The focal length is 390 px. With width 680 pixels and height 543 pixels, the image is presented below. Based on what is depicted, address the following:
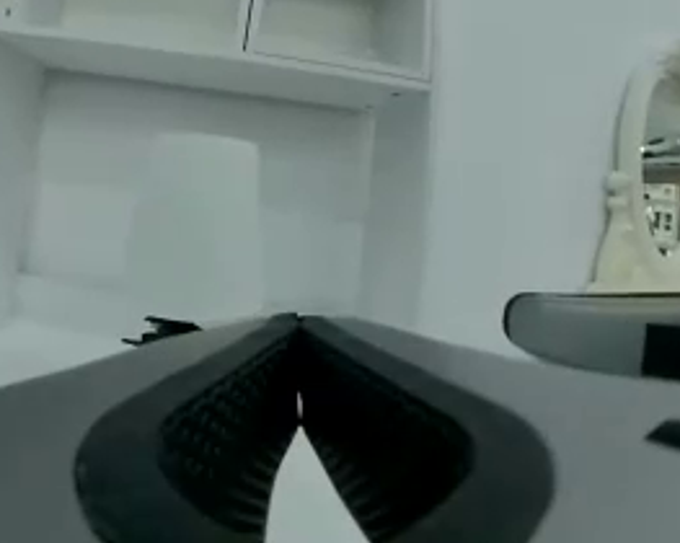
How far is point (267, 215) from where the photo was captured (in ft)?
2.435

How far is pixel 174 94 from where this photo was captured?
635 millimetres

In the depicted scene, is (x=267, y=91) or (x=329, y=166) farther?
(x=329, y=166)

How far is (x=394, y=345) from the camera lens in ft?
0.348

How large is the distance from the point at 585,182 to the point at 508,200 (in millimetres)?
252

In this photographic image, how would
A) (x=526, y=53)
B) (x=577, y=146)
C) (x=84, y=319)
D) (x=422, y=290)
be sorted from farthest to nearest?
(x=577, y=146), (x=526, y=53), (x=84, y=319), (x=422, y=290)

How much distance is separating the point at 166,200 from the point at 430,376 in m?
0.316

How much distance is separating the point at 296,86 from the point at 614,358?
564mm

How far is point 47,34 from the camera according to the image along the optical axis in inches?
14.24

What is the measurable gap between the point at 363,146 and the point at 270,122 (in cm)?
19.4

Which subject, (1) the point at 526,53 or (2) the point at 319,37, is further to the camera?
(1) the point at 526,53

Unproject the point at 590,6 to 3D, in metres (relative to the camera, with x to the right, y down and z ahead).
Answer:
(0.712, -0.642, 0.801)

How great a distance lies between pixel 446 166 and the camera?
31.10 inches

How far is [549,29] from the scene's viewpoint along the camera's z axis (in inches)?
30.76

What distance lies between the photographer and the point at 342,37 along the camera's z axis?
669 mm

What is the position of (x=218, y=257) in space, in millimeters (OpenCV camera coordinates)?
(-110, -10, 355)

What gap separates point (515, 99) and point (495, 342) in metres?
0.555

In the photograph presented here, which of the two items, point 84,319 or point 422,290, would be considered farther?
point 84,319

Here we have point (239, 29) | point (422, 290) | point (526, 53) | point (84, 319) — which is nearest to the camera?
point (239, 29)

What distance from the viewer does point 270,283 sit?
777mm

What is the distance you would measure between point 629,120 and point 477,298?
0.627m

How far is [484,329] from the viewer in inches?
35.84

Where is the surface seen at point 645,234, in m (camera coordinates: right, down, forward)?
(0.804, -0.040, 0.935)
